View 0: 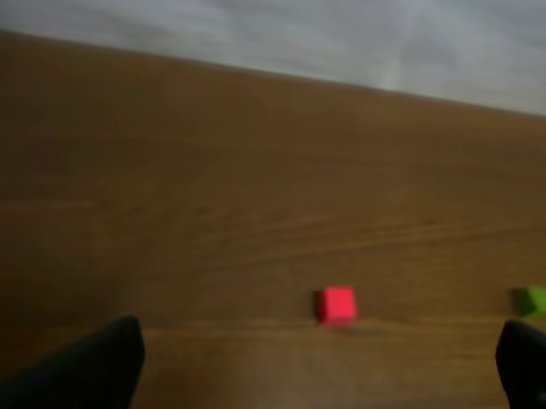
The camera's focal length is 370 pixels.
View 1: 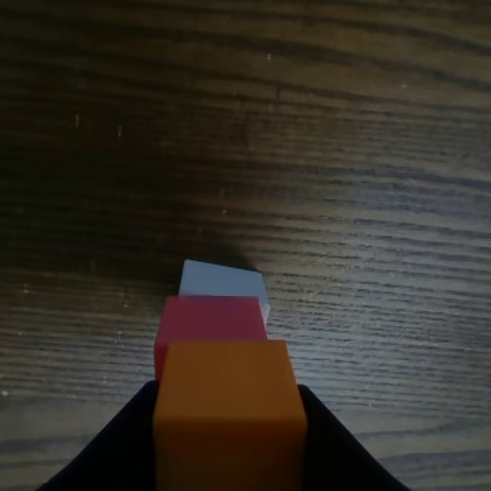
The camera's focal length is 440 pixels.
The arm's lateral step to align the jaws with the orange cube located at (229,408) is 0.1 in to the right.
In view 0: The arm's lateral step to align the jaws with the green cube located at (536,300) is 8.6 in to the right.
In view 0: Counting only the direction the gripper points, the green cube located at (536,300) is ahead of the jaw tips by 9.7 in.
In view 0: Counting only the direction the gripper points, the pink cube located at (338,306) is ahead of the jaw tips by 7.1 in.
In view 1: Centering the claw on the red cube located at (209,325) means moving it 0.2 in to the left and 0.3 in up.
